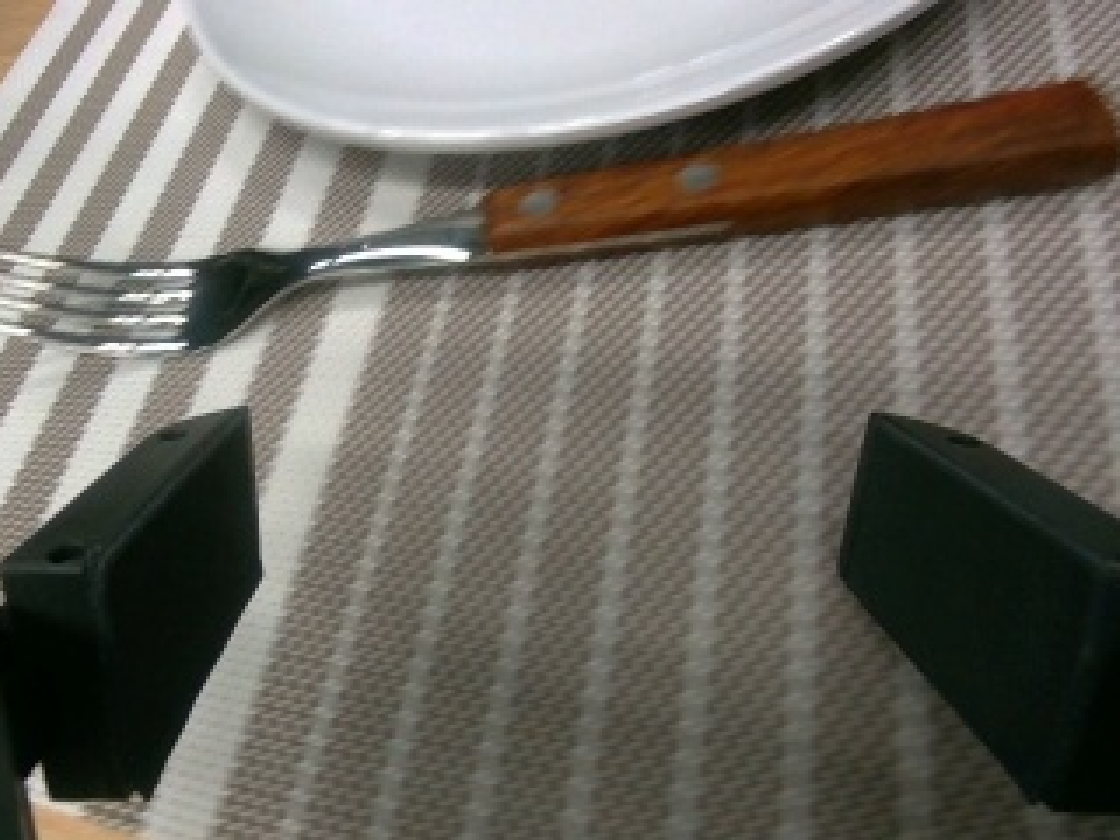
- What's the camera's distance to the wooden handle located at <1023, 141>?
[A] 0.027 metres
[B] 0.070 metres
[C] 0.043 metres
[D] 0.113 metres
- D
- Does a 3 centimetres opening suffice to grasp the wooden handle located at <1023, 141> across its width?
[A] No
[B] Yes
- B
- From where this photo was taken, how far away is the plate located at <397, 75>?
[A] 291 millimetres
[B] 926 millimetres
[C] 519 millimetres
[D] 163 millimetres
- D
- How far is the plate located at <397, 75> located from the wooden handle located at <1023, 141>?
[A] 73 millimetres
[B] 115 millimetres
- B
